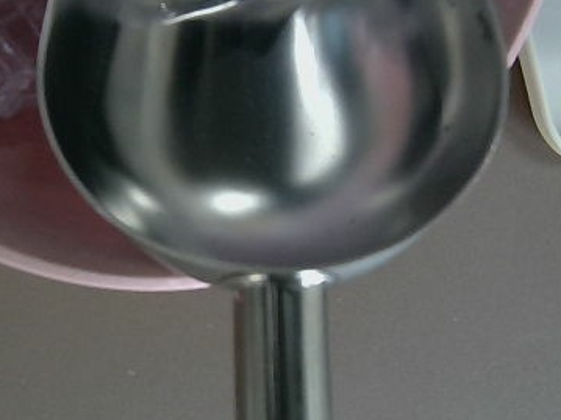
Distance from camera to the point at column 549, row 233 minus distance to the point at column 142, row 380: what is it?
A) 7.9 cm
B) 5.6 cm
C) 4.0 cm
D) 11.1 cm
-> B)
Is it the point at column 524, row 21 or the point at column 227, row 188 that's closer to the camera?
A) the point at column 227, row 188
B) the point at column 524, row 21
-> A)
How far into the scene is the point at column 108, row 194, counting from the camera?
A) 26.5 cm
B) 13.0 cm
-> B)
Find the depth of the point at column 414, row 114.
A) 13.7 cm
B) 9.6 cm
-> A)
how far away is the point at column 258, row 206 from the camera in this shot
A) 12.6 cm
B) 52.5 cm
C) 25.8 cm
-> A)
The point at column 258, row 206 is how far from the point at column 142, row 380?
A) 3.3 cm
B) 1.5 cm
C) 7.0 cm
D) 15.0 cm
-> D)
